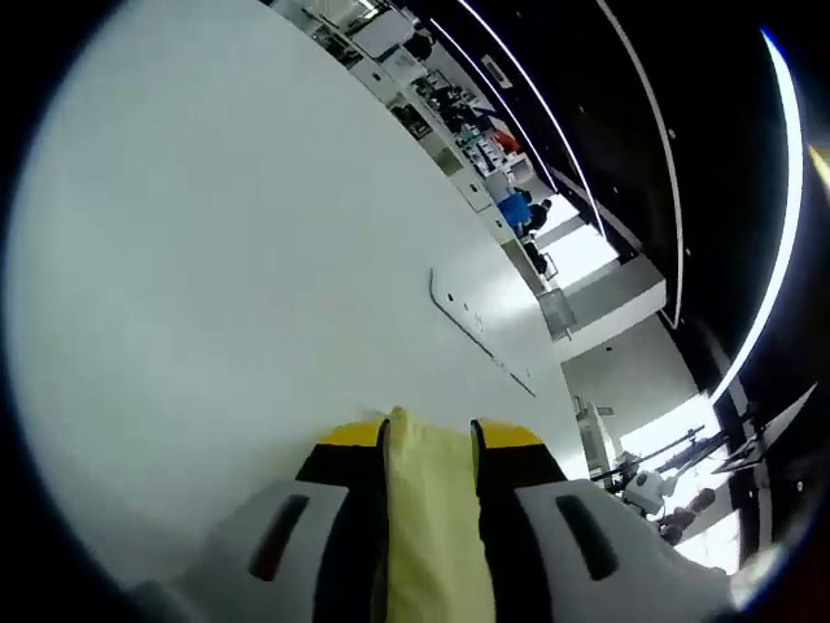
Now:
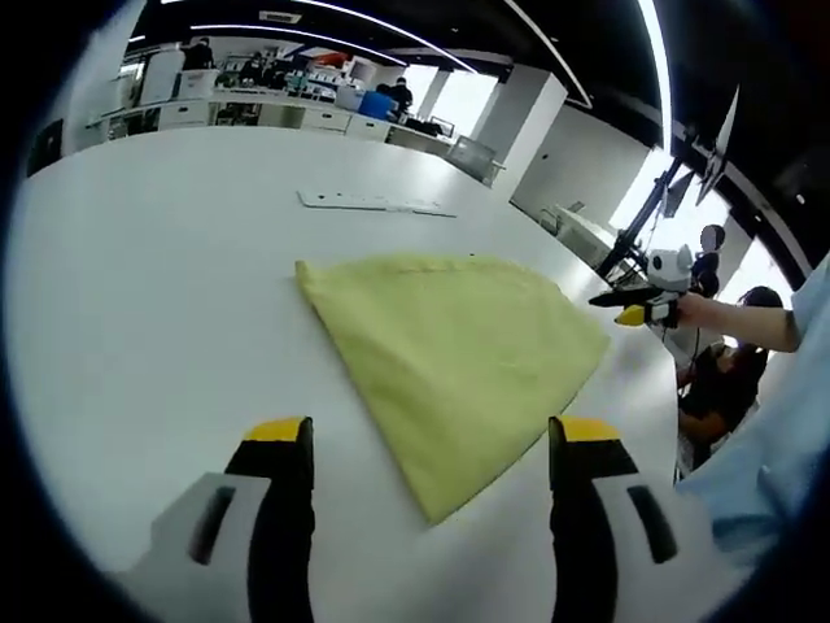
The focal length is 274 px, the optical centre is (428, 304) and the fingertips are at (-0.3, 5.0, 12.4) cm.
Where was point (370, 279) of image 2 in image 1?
[452, 468]
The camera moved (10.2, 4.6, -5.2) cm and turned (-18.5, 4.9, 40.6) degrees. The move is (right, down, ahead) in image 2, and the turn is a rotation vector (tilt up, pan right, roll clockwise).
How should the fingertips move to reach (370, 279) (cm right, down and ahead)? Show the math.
Same point in image 1: (452, 468)
Lens distortion: too large to triangulate
Estimated depth ≈ 24.6 cm
Right of the camera = (x - centre x) × depth / focal length = (370 - 428) × 24.6 / 274 = -5.2 cm
Down from the camera = (y - centre y) × depth / focal length = (279 - 304) × 24.6 / 274 = -2.2 cm
Offset = (right, down, depth) - fingertips = (-5.2, -2.2, 24.6) - (-0.3, 5.0, 12.4) = (-4.9, -7.2, 12.2) cm
Between the fingers? no
